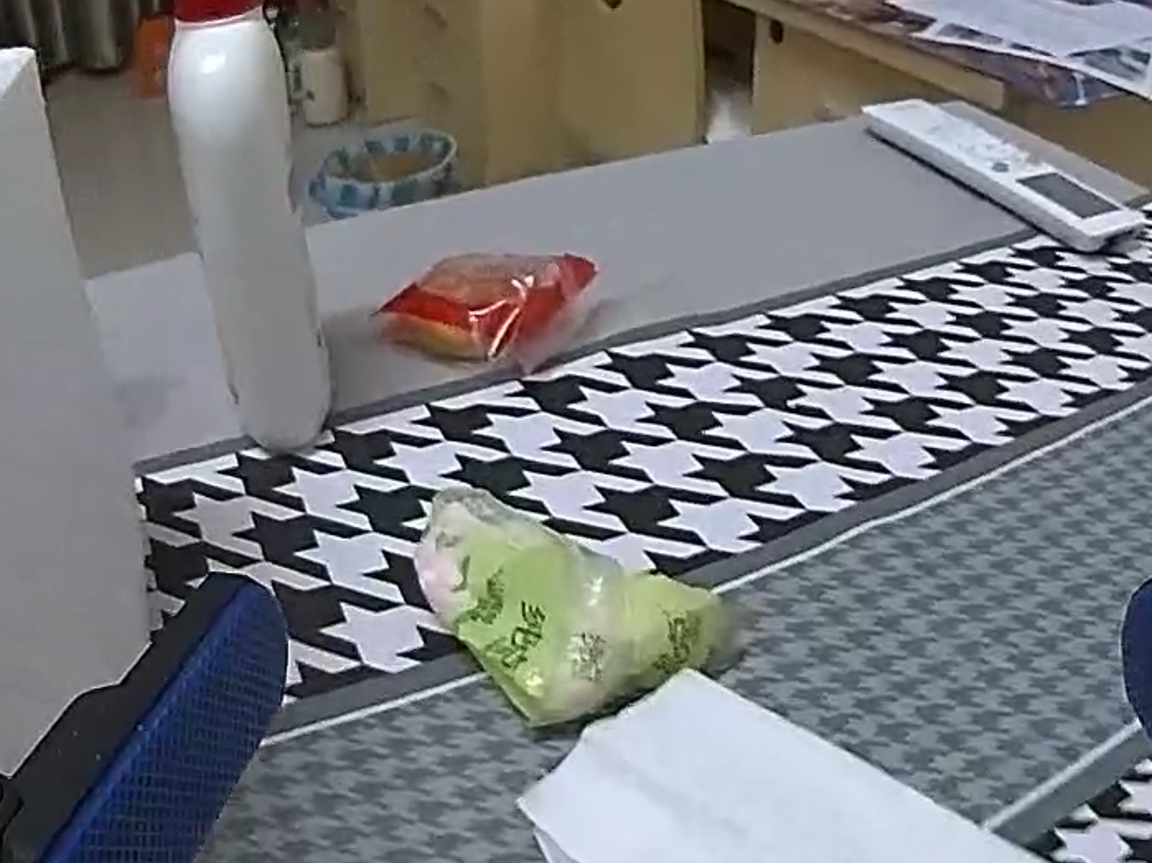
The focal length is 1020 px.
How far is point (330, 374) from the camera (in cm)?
34.2
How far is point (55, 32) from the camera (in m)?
3.028
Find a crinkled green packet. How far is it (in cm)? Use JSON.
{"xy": [571, 613], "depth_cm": 23.4}
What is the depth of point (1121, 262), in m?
0.476
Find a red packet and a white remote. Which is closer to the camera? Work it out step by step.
Red packet: pixel (490, 297), depth ≈ 37.9 cm
White remote: pixel (1001, 168), depth ≈ 52.2 cm
Comparison: 37.9 < 52.2
Closer to the camera: red packet
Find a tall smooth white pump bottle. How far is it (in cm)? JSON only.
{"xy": [239, 206], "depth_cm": 28.5}
